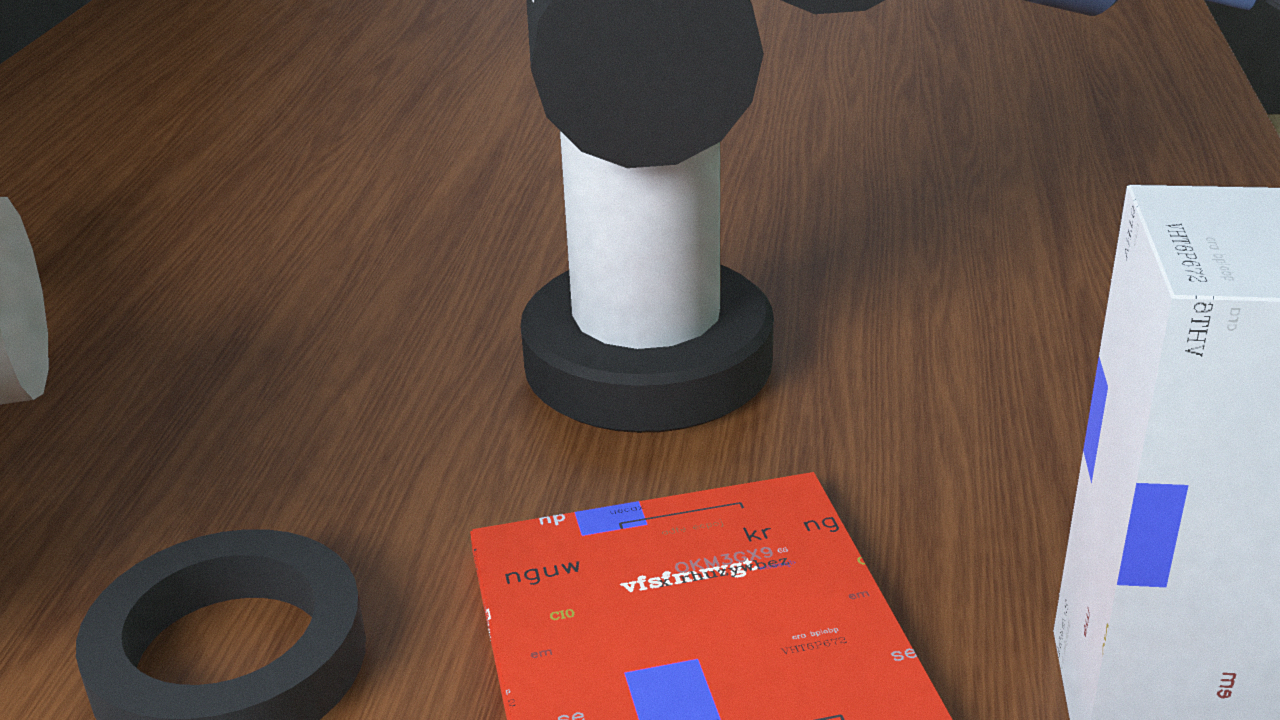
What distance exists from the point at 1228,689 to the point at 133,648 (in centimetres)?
42.0

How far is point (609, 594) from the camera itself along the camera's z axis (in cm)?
59.8

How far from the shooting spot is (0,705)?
574 millimetres

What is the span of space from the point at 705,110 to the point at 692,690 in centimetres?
25.3

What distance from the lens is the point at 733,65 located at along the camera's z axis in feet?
2.058

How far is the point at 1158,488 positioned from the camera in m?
0.455

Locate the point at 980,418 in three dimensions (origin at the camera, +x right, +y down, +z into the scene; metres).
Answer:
(0.171, 0.029, 0.720)

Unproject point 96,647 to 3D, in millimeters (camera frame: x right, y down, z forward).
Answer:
(-214, 113, 565)

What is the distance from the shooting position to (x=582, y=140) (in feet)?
2.099

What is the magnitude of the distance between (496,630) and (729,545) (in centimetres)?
10.9

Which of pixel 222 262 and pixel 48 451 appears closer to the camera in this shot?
pixel 48 451

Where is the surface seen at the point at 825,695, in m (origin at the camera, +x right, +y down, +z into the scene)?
(0.071, 0.128, 0.546)

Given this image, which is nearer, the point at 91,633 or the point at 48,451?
the point at 91,633

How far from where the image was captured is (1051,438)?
2.309 feet

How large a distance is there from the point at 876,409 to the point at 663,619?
0.654ft

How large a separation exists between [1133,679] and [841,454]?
222 millimetres

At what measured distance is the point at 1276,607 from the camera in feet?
1.557

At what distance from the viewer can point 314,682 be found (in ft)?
1.811

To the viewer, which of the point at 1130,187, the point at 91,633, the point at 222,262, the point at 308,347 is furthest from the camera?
the point at 222,262

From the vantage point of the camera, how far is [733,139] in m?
1.020

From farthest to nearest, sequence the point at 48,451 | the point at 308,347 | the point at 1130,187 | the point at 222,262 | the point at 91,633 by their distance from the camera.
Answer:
the point at 222,262, the point at 308,347, the point at 48,451, the point at 91,633, the point at 1130,187

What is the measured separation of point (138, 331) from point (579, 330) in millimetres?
268

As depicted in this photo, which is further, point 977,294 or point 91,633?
point 977,294
